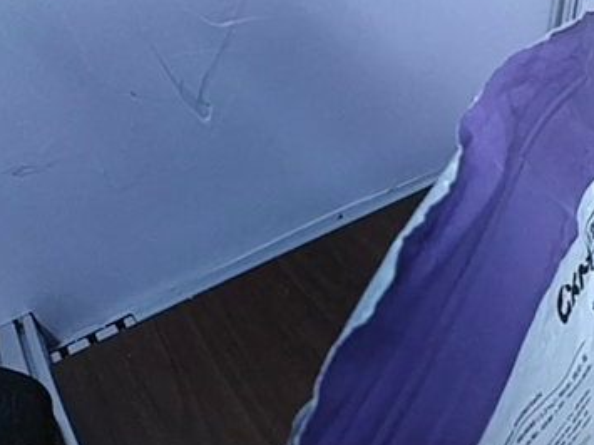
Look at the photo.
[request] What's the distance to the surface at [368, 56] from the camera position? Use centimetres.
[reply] around 56.5 cm
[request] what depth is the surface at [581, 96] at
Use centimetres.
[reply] around 14.5 cm
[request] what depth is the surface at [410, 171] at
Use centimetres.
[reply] around 69.3 cm
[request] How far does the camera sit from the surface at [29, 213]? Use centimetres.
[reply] around 45.0 cm
